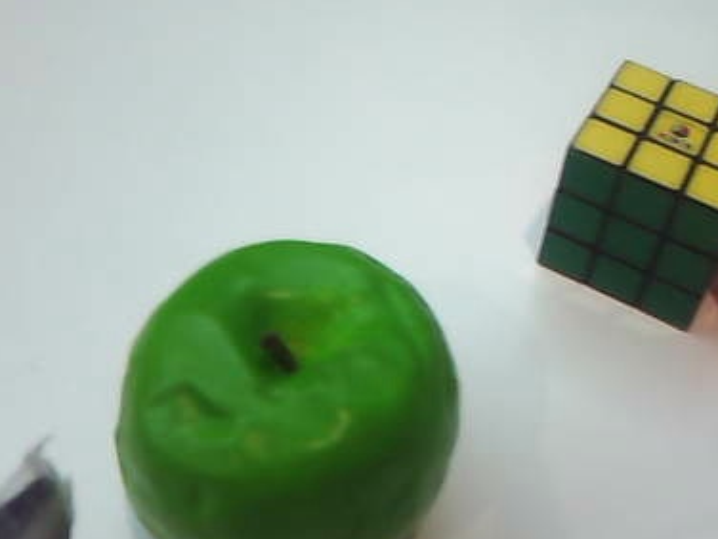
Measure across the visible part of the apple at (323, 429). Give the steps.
True size: about 7.6 cm
Opposite edges: (115, 429), (459, 429)
Size in the image = 459 - 115 = 344 px
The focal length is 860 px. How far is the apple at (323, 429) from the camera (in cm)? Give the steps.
Distance = focal length * true size / size in the image = 860 * 7.6 / 344 = 19.0 cm
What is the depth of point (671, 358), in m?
0.289
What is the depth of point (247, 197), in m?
0.314
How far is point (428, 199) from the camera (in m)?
0.326
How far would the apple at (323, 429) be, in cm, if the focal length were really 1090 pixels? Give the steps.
Distance = focal length * true size / size in the image = 1090 * 7.6 / 344 = 24.1 cm
